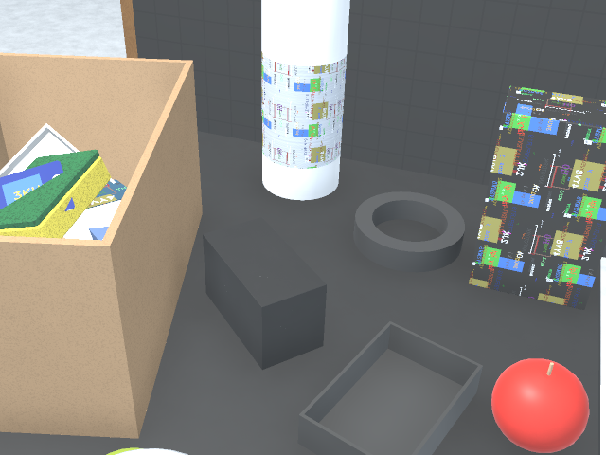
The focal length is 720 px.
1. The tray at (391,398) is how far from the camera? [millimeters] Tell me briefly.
Looks like 552mm.
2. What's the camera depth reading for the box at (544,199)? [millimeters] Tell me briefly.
It's about 605mm away.
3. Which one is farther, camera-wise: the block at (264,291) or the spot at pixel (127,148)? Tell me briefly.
The spot at pixel (127,148) sits farther back.
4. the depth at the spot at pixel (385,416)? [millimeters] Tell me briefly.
That's 537mm.
